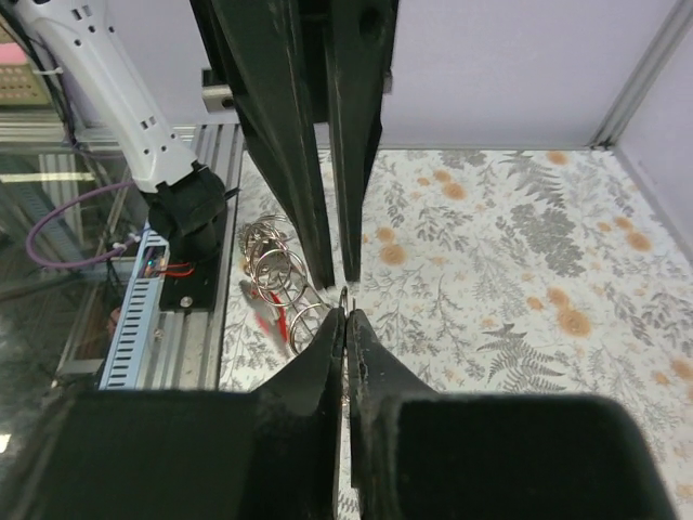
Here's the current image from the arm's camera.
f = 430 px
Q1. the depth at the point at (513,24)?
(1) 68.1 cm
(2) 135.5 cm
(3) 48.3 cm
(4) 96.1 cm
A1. 1

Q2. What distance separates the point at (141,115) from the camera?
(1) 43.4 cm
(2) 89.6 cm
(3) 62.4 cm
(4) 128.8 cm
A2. 1

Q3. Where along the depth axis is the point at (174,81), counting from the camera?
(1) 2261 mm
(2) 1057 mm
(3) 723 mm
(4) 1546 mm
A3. 3

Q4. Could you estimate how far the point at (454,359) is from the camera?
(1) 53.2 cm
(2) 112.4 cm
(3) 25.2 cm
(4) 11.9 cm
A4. 1

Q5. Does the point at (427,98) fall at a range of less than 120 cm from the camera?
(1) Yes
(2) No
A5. 1

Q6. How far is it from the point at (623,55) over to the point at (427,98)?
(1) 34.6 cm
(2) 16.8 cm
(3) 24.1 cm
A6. 1

